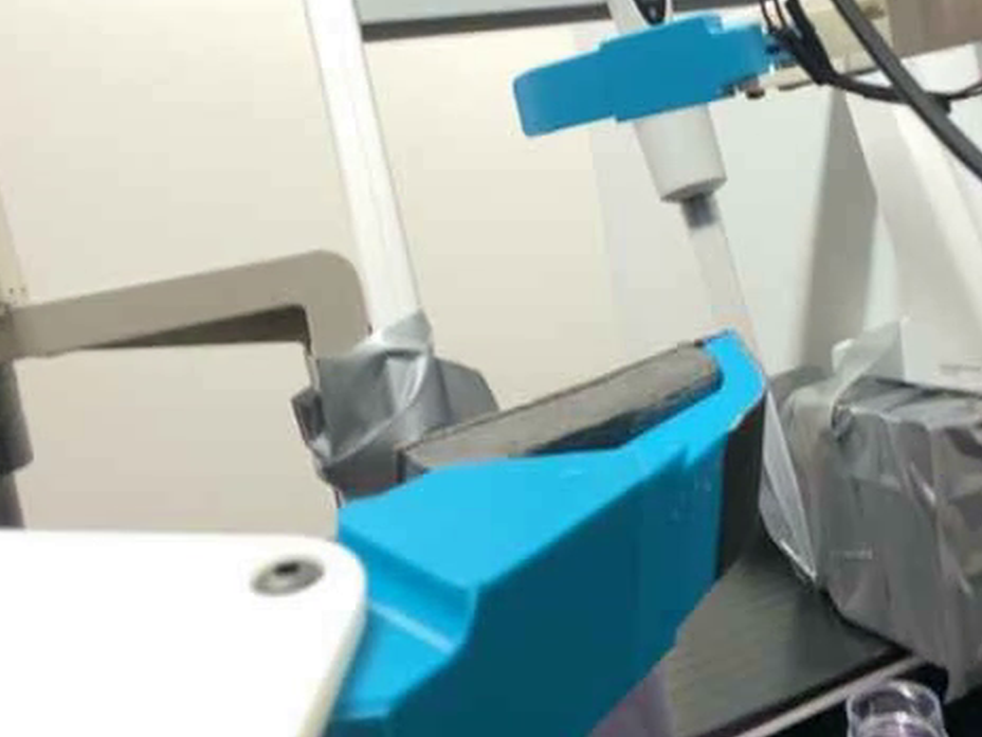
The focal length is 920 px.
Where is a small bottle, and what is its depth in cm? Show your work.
Position in the image: (896, 712)
Endpoints: (847, 712), (940, 712)
Span in the image = 940 - 847 = 93 px
Real span ≈ 3.4 cm
Distance = focal length · real span / span in the image = 920 · 3.4 / 93 = 33.6 cm
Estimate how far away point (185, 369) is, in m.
0.649
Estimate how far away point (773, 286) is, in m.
0.619
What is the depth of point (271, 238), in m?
0.663
